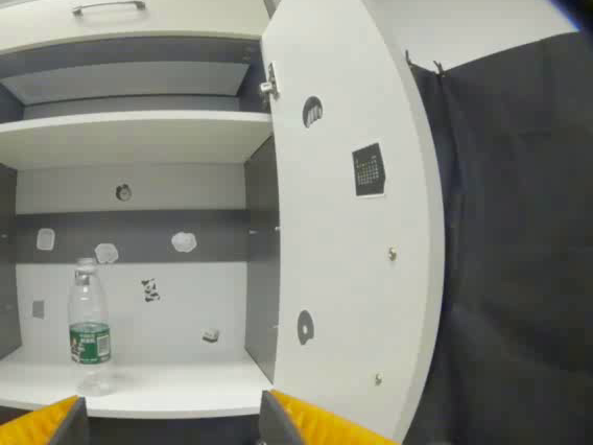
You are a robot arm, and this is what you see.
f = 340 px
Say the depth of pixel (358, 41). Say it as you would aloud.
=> Two hundred sixty millimetres.
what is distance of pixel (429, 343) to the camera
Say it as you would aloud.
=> Two hundred fourteen millimetres.
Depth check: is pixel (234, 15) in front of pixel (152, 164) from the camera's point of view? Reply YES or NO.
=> YES.
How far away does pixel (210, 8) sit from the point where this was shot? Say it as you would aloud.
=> Four hundred sixty-three millimetres.
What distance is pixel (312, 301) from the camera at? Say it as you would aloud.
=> Three hundred sixty-eight millimetres.
